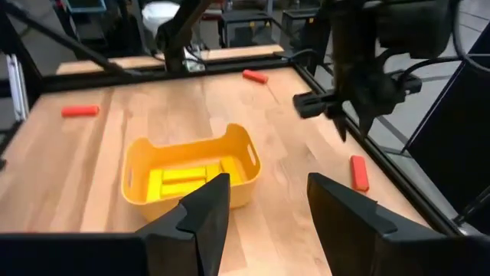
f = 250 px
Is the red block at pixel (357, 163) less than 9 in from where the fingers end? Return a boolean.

false

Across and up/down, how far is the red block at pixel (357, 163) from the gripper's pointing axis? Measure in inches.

right by 7.9 in and down by 5.9 in

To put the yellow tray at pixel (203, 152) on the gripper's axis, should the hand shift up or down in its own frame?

down

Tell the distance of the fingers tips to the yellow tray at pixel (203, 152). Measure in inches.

14.5 in

